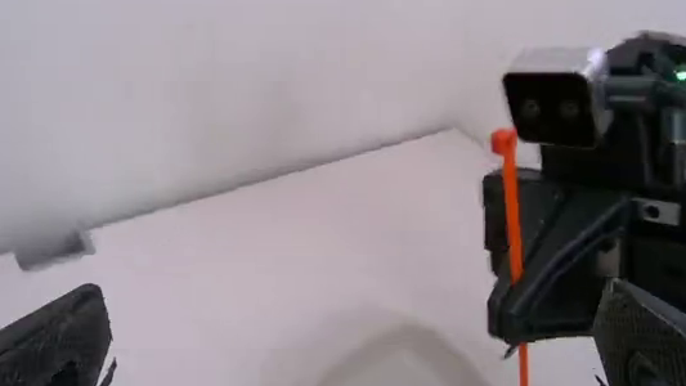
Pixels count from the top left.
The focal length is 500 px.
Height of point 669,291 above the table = 11.9 inches
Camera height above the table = 16.4 inches
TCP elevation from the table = 13.6 inches
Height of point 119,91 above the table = 6.0 inches
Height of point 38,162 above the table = 3.3 inches
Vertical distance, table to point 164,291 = 0.0 inches
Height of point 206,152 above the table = 2.3 inches
